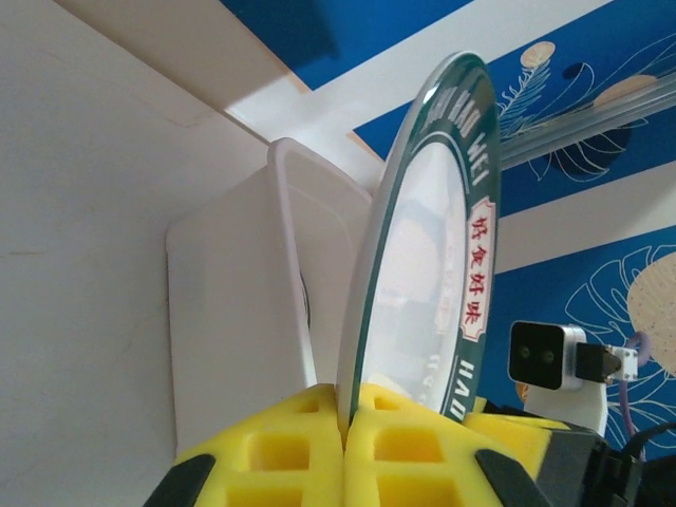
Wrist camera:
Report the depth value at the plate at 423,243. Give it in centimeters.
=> 16.3
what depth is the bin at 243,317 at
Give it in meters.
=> 0.360
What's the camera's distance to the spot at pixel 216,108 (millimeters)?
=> 623
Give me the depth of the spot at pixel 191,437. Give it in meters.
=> 0.377
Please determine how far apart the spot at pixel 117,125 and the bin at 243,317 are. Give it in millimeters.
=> 266
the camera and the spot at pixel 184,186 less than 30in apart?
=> yes
